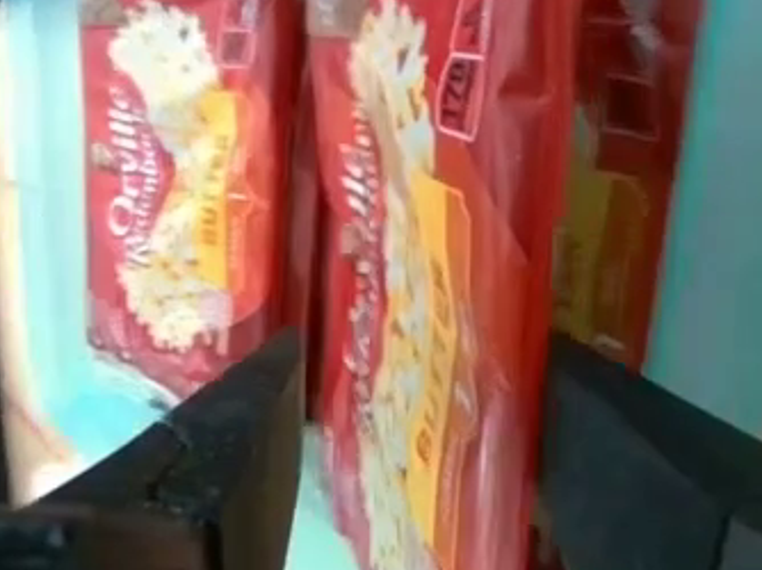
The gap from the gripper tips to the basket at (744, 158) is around 8.5 centimetres.
